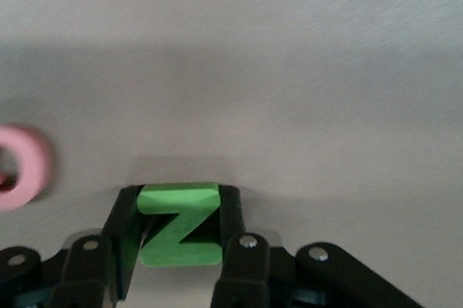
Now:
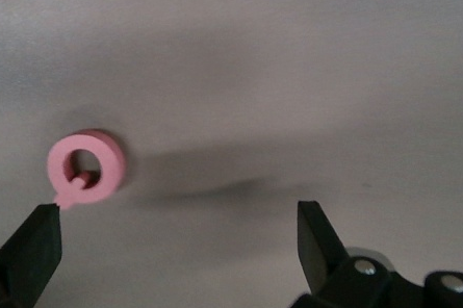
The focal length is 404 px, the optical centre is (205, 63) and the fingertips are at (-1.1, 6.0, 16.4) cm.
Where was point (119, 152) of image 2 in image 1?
[47, 159]
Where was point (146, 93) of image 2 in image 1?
[96, 98]
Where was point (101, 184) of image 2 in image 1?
[16, 191]
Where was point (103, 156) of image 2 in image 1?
[27, 158]
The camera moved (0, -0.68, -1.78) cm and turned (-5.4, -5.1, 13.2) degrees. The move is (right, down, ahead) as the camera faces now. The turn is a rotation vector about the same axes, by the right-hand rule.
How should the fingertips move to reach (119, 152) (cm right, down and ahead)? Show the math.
Match in image 1: (47, 159)
Lens distortion: small
Without the rotation = (47, 159) rotated by (5.4, 5.1, -13.2) degrees = (110, 145)
Disparity in x = 110 - 119 = -9 px, too small to triangulate
Depth ≈ 17.7 cm
Right of the camera = (x - centre x) * depth / focal length = (119 - 205) * 17.7 / 404 = -3.8 cm
Down from the camera = (y - centre y) * depth / focal length = (152 - 63) * 17.7 / 404 = 3.9 cm
From the fingertips = (right, down, depth) - fingertips = (-3.8, 3.9, 17.7) - (-1.1, 6.0, 16.4) = (-2.7, -2.1, 1.3) cm
Between the fingers? no
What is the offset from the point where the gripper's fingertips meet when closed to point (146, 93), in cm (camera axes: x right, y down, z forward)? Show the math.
Match in image 1: (96, 98)
Lens distortion: small
Without the rotation = (96, 98) rotated by (5.4, 5.1, -13.2) degrees = (140, 79)
Disparity in y = 79 - 93 = -14 px
Pixels from centre = 79 - 63 = 16 px
Depth = (focal length * move down - pixels from centre * move ahead) / disparity = (404 * (-0.68) - 16 * (-1.78)) / (-14) = (-274.72 - (-28.48)) / (-14) = -246.24 / (-14) = 17.6 cm
Right of the camera = (x - centre x) * depth / focal length = (146 - 205) * 17.6 / 404 = -2.6 cm
Down from the camera = (y - centre y) * depth / focal length = (93 - 63) * 17.6 / 404 = 1.3 cm
From the fingertips = (right, down, depth) - fingertips = (-2.6, 1.3, 17.6) - (-1.1, 6.0, 16.4) = (-1.5, -4.7, 1.2) cm
Between the fingers? no
